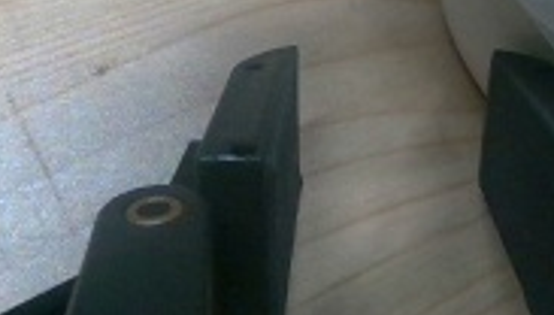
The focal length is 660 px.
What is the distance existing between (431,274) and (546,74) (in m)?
0.039

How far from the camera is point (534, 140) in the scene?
8.0 centimetres

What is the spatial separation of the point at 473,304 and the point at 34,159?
0.246 feet

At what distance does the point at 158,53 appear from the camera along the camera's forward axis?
0.118 metres

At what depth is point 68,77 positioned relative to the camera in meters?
0.115

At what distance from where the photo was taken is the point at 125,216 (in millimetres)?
71

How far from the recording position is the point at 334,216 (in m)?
0.111

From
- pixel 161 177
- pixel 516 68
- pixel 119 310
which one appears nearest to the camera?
pixel 119 310

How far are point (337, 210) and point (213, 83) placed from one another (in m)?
0.031

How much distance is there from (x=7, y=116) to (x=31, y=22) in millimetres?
18

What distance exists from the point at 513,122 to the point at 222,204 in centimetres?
4.1

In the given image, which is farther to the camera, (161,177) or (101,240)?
(161,177)

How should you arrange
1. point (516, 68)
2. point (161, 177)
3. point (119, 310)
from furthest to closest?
point (161, 177) > point (516, 68) > point (119, 310)

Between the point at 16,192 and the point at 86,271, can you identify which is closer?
the point at 86,271

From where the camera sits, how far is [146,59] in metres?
0.118

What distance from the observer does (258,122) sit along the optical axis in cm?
8.0

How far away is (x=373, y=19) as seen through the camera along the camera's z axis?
4.98 inches

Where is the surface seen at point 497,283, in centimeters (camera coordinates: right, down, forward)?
(3.7, 2.1, 11.1)

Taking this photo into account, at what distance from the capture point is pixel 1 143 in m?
0.109

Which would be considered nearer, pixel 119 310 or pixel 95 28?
pixel 119 310

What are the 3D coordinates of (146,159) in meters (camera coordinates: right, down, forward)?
(-0.021, 0.000, 0.111)

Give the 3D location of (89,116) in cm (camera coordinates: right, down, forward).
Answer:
(-3.1, -0.7, 11.2)
